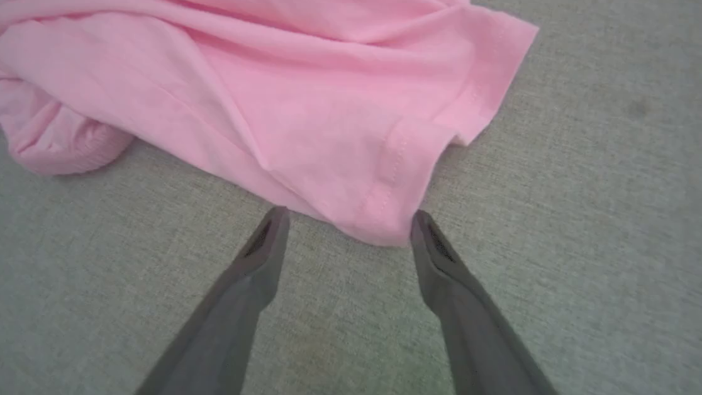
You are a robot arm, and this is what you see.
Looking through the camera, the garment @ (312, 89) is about 134 mm away.
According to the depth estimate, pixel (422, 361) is 112 mm from the camera.
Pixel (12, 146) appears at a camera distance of 130 mm.
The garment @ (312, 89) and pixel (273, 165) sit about 39 mm from each other.
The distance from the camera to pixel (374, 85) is 138 mm.
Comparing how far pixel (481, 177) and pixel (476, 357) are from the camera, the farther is pixel (481, 177).
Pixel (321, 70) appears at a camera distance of 140 mm.
